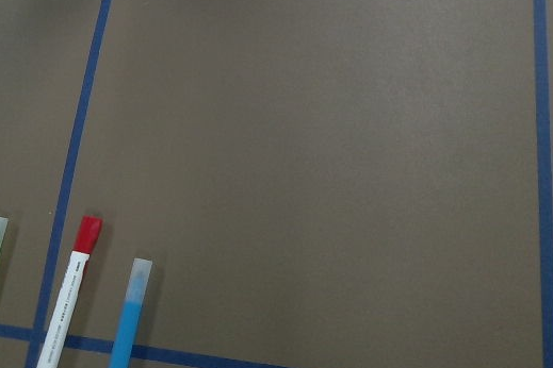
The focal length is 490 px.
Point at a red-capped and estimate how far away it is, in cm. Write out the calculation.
Position in the image: (91, 226)
Opposite edges: (83, 253), (93, 217)
Size in pixels = √((93 − 83)² + (253 − 217)²) = 37 px
Physical size ≈ 3.1 cm
Distance from the camera = focal length × physical size ÷ size in pixels = 490 × 3.1 ÷ 37 = 41.1 cm
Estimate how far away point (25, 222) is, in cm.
44.3
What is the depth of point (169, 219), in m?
0.42
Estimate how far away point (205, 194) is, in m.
0.42
